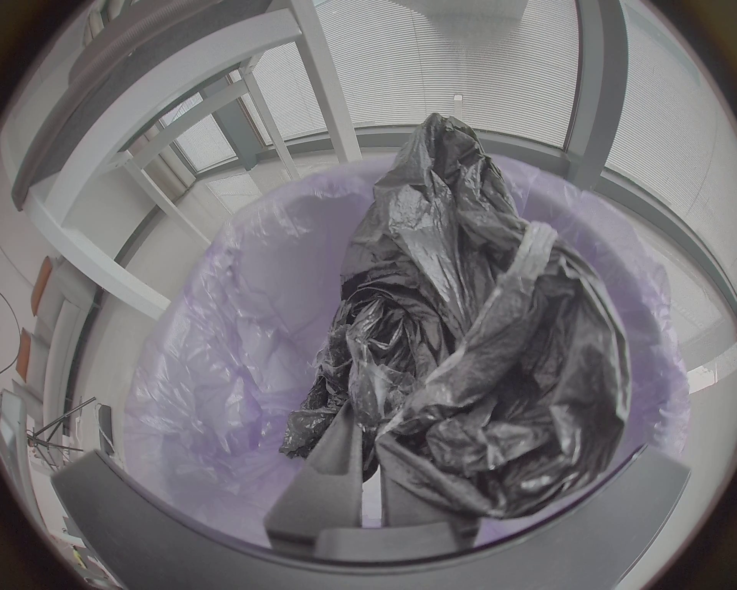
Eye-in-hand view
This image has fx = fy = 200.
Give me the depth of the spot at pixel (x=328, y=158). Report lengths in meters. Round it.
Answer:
0.69 m.
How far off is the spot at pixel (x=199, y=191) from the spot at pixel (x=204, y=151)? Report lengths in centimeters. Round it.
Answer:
43 cm.
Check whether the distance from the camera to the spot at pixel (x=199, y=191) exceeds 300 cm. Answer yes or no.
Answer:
No.
